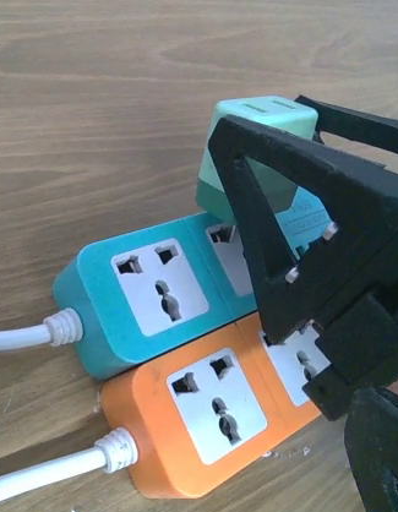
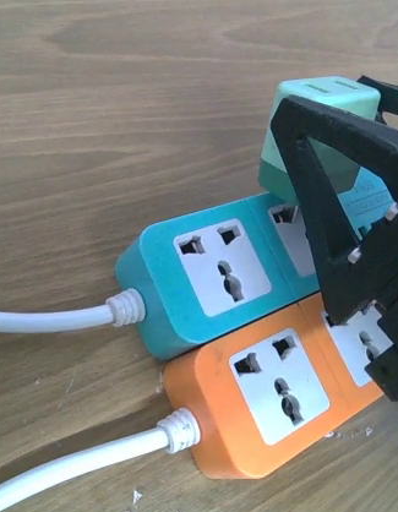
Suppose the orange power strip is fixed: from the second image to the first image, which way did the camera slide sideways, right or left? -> Right
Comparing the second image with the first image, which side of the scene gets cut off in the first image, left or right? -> Left
